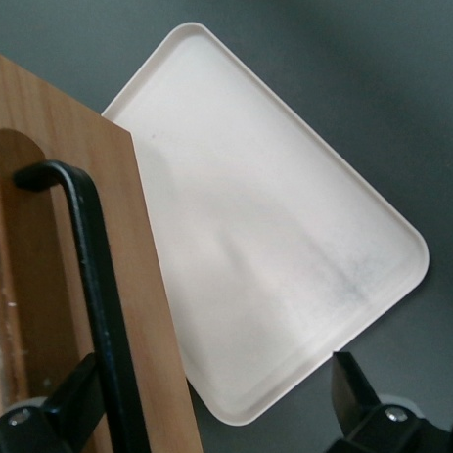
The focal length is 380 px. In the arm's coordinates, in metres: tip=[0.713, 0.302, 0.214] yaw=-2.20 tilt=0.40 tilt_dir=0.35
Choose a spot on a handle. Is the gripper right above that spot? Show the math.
Handle: at (97, 278)
Where the gripper would land: (310, 302)
Error right in the picture ≈ -0.033 m
Error up in the picture ≈ 0.034 m
Picture right, in the arm's axes = (cos(yaw), sin(yaw)) = (cos(-2.20), sin(-2.20)) = (-0.589, -0.808)
Picture up, in the arm's axes = (-sin(yaw), cos(yaw)) = (0.808, -0.589)
Move = error right × picture right + error up × picture up = -0.033 × (-0.589, -0.808) + 0.034 × (0.808, -0.589) = (0.047, 0.007) m
Goal = tip + move = (0.713, 0.302) + (0.047, 0.007) = (0.760, 0.309) m
Distance to move = √(0.047² + 0.007²) = 0.048 m
Lined up (within 0.02 m)? 0.048 ≥ 0.02, so no
